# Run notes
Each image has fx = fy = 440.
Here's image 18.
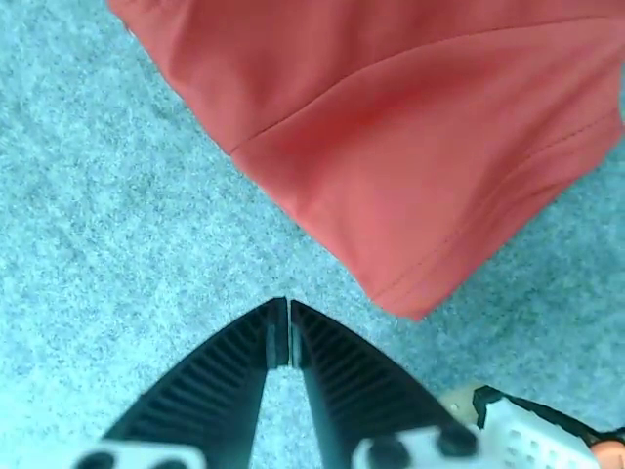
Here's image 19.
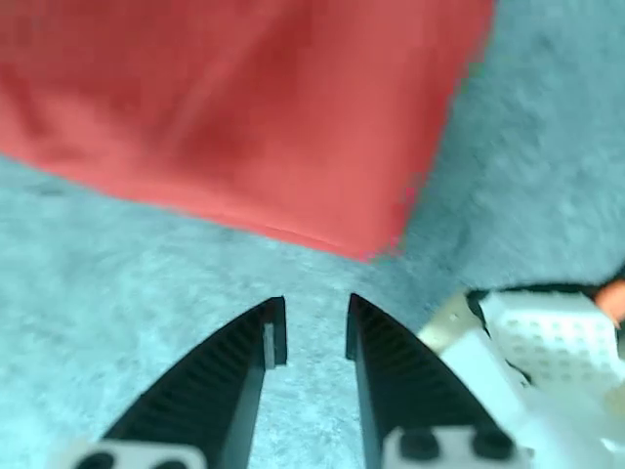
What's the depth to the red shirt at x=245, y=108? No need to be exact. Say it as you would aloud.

Sixteen centimetres

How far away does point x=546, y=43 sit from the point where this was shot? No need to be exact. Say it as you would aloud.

Sixteen centimetres

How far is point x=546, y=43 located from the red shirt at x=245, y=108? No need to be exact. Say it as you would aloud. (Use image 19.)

Eleven centimetres

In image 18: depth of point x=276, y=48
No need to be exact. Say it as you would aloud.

Fifteen centimetres

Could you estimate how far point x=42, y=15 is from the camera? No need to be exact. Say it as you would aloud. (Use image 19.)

Fourteen centimetres

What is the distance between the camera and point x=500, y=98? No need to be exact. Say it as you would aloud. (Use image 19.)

Seventeen centimetres

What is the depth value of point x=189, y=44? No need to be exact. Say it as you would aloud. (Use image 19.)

Fifteen centimetres

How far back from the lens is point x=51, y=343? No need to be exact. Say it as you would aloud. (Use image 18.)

Twenty centimetres

